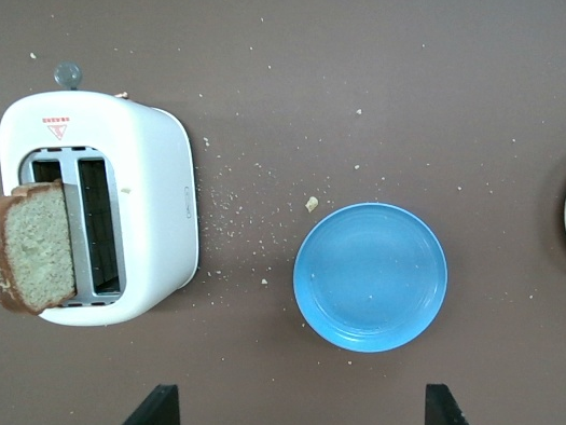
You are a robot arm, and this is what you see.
Input: If someone wants to set a spoon beside the toaster on the side opposite the gripper, which side, left or right, in the camera's view should they use?
Output: left
Input: Reading the camera's view from left to right, is the gripper reached after the toaster?
Output: yes
